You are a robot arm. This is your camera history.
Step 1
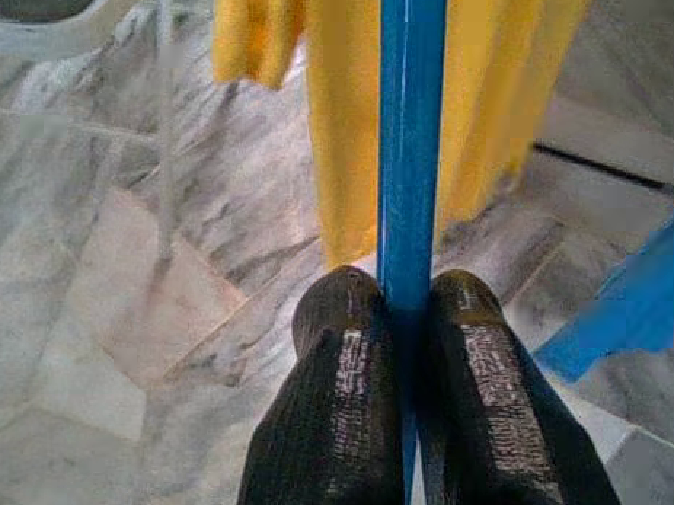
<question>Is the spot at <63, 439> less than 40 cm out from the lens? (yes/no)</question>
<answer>no</answer>
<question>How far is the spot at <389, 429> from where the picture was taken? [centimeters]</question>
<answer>about 6.1 cm</answer>
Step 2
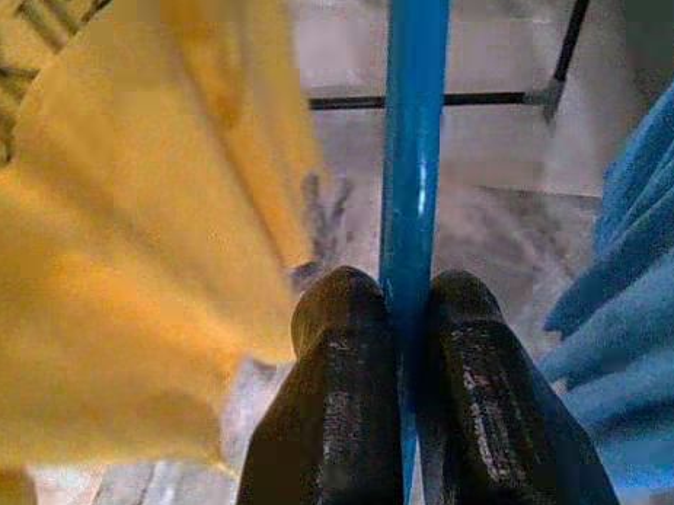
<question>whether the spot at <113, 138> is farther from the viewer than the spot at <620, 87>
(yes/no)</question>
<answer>no</answer>
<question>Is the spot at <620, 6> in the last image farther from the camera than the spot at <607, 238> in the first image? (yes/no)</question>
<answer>no</answer>
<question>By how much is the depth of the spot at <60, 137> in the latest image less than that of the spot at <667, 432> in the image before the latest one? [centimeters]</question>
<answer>62.2 cm</answer>
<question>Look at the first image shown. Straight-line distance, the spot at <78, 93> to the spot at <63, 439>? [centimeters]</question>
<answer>about 67.1 cm</answer>
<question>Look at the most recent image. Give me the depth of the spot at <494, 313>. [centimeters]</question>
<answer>about 8.5 cm</answer>
